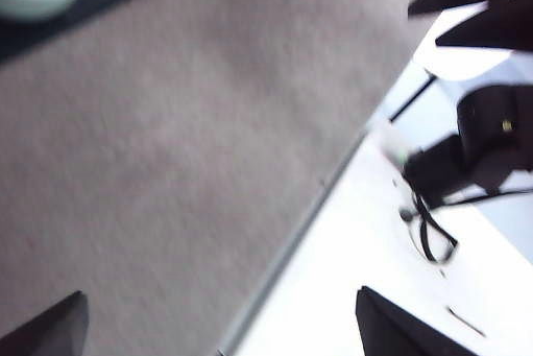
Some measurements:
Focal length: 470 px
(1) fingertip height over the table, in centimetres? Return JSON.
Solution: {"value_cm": 21.3}
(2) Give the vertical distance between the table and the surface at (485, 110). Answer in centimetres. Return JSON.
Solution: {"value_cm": 13.2}
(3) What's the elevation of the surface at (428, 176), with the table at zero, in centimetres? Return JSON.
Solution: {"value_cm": 3.2}
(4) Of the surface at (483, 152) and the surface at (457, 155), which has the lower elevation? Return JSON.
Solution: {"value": "surface at (457, 155)"}
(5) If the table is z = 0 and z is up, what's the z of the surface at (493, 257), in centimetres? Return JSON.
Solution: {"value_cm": 0.0}
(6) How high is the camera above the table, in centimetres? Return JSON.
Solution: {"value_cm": 32.0}
